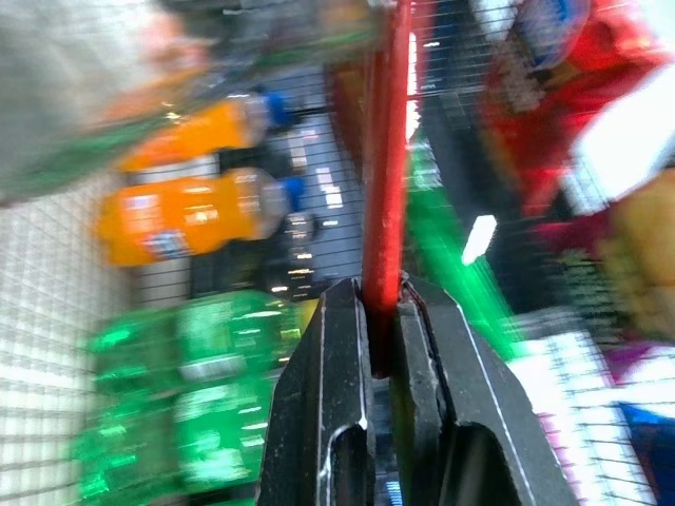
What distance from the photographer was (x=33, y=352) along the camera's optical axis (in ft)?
0.768

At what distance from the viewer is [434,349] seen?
69 mm

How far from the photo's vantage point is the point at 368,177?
7.7 centimetres

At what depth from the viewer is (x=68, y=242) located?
0.295 metres

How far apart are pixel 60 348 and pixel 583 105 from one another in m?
0.353

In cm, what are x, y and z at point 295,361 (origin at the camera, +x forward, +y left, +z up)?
(7.1, 0.7, -1.9)

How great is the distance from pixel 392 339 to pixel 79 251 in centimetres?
30.5

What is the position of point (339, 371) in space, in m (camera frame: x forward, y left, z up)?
(0.065, -0.001, -0.019)

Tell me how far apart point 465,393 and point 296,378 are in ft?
0.087

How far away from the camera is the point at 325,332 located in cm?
7.3

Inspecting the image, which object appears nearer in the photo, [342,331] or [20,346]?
[342,331]

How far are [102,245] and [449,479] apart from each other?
0.352 metres

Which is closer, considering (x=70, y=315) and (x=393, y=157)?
(x=393, y=157)

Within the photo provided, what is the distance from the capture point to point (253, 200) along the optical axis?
32.6cm

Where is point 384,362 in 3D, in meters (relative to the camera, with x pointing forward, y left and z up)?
(0.085, -0.010, -0.022)

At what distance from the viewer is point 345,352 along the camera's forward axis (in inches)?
2.69

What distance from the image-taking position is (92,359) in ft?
0.882

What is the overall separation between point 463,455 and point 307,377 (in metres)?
0.026

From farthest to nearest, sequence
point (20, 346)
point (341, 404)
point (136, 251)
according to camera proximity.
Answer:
point (136, 251) > point (20, 346) > point (341, 404)

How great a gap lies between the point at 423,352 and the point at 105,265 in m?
0.342

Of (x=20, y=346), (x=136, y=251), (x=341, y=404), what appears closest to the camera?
(x=341, y=404)

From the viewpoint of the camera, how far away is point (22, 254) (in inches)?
9.52

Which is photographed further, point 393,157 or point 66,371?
point 66,371
